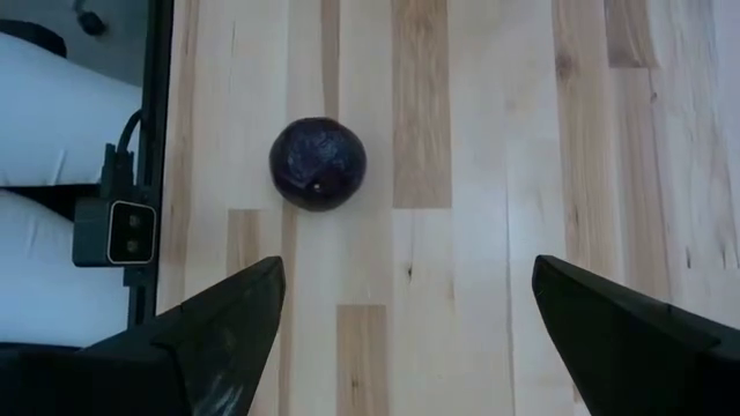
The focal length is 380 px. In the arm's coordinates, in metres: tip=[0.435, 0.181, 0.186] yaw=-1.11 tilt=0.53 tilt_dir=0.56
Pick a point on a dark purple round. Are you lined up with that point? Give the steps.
Dark purple round: at (318, 164)
Where the gripper would land: (402, 275)
Error right in the image ~ -0.054 m
Error up in the image ~ 0.071 m
Image right, in the arm's axes = (cos(yaw), sin(yaw)) = (cos(-1.11), sin(-1.11)) = (0.445, -0.896)
Image up, in the arm's axes = (-sin(yaw), cos(yaw)) = (0.896, 0.445)
Move = error right * image right + error up * image up = -0.054 * (0.445, -0.896) + 0.071 * (0.896, 0.445) = (0.040, 0.080) m
Goal = tip + move = (0.435, 0.181) + (0.040, 0.080) = (0.475, 0.261) m
Distance to move = sqrt(0.040**2 + 0.080**2) = 0.089 m
Lined up (within 0.02 m)? 0.089 >= 0.02, so no
